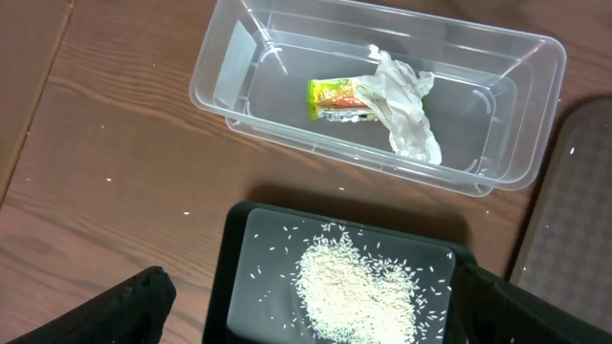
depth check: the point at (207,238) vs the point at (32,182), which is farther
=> The point at (32,182).
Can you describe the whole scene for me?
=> The view looks down on a brown wood-grain surface with a clear bin at the top and a black container below it. The clear bin holds a crumpled white piece and a bright wrapper, while the black one has pale grains scattered and heaped inside. Dark gripper fingers show at the bottom corners, and a dark flat object sits at the right edge.
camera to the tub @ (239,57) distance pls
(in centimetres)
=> Approximately 36.8 centimeters.
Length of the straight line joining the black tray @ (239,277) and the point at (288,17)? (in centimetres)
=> Approximately 32.4 centimeters.
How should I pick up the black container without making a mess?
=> Keep it level and lift it slowly with support on both sides, so the loose pale grains don't spill.
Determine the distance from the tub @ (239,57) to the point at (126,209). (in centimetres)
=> Approximately 26.2 centimeters.
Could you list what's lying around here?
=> There is a clear plastic bin with a colourful wrapper and a crumpled white tissue in it, a black container with small pale grains, and a dark flat item at the right, all on a brown wooden surface.
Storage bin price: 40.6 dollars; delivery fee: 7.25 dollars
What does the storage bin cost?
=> The storage bin costs 40.6 dollars.
